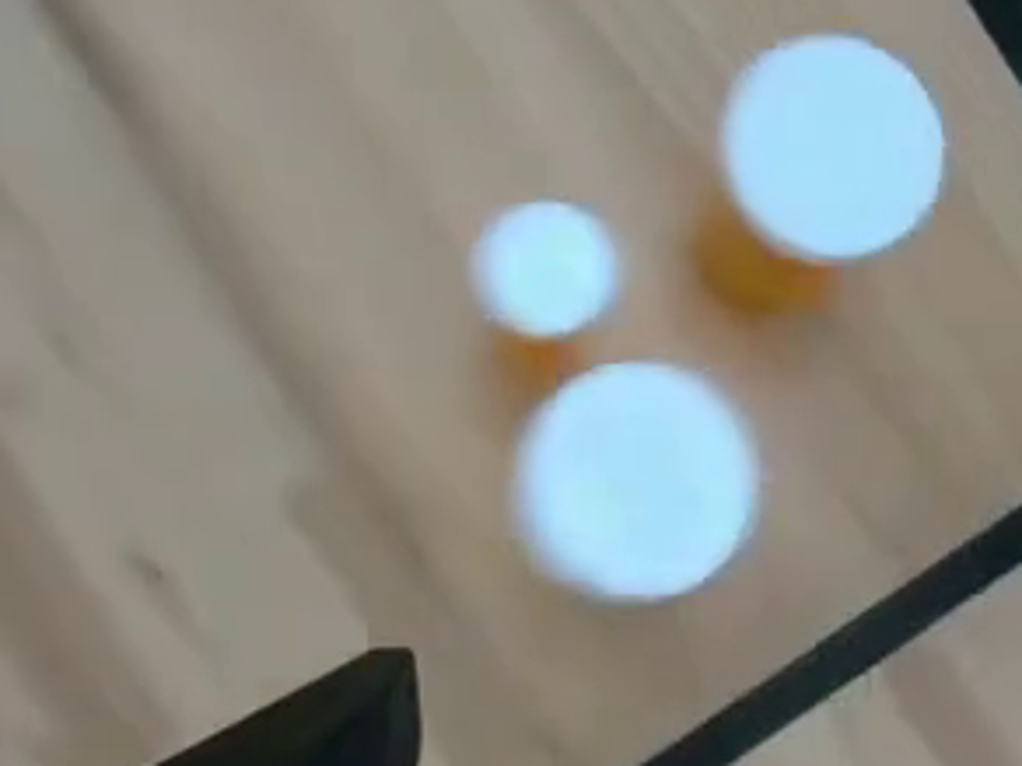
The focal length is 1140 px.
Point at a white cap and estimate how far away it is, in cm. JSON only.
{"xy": [831, 141], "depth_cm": 22.9}
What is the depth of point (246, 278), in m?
0.415
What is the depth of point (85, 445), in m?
0.403
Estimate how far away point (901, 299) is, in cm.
29.2
